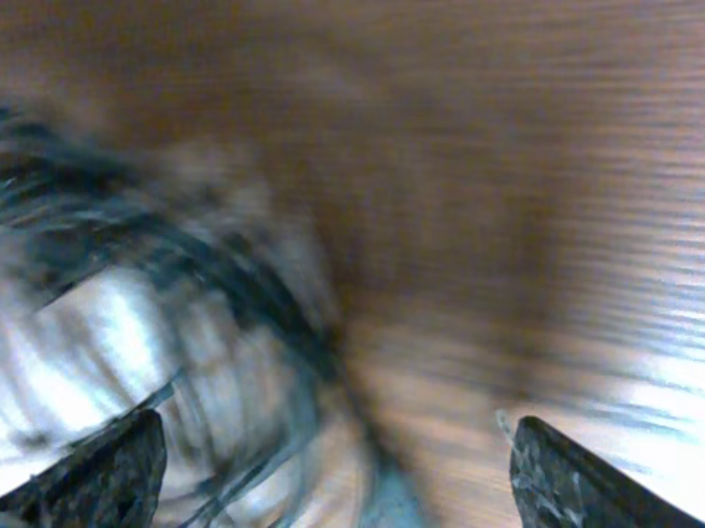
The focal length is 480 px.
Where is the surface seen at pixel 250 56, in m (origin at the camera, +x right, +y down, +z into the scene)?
(-0.024, -0.048, 0.109)

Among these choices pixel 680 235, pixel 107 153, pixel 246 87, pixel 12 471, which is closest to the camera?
pixel 680 235

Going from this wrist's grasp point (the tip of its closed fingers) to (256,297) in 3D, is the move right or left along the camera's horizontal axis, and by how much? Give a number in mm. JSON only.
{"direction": "left", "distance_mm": 23}

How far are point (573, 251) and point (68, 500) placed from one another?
0.303ft

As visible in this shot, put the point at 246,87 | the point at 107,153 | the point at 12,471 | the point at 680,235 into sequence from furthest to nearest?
the point at 12,471
the point at 107,153
the point at 246,87
the point at 680,235

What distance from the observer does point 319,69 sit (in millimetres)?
103

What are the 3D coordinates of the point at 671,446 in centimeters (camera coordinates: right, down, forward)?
(6.3, 3.6, 9.5)

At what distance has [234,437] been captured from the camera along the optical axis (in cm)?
13.7

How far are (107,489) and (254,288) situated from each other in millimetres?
62

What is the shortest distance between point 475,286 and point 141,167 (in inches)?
3.74

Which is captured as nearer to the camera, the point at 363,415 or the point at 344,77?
the point at 344,77

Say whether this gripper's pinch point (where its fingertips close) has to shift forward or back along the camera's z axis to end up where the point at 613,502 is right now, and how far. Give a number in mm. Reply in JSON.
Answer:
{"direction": "back", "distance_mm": 32}

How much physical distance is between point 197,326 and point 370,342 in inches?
2.05

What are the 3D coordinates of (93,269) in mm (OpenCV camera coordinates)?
(-78, 2, 141)

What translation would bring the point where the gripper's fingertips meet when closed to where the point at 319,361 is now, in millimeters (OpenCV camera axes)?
(-6, -9, 30)

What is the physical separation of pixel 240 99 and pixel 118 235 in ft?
0.19

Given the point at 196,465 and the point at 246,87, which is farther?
the point at 196,465

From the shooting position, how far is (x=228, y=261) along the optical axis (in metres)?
0.13

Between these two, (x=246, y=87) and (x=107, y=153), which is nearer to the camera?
(x=246, y=87)

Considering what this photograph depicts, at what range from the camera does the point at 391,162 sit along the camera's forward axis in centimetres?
10.2

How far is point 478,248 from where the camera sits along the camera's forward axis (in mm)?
100

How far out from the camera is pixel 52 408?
159mm

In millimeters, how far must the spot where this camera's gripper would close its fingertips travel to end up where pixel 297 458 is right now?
48

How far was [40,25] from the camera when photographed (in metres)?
0.13

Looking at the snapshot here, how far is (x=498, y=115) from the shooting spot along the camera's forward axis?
0.299 feet

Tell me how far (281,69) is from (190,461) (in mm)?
113

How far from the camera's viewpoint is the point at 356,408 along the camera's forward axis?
0.12 meters
